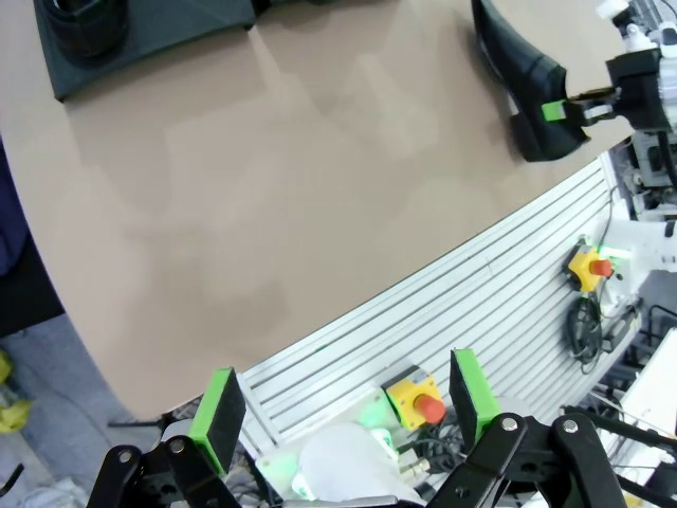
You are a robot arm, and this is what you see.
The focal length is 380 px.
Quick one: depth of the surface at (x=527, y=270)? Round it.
Roughly 72 cm
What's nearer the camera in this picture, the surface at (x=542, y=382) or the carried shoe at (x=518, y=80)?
The carried shoe at (x=518, y=80)
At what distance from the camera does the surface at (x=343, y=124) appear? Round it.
Roughly 43 cm
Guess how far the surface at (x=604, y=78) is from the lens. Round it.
Roughly 61 cm
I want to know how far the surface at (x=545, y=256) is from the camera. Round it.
Roughly 74 cm
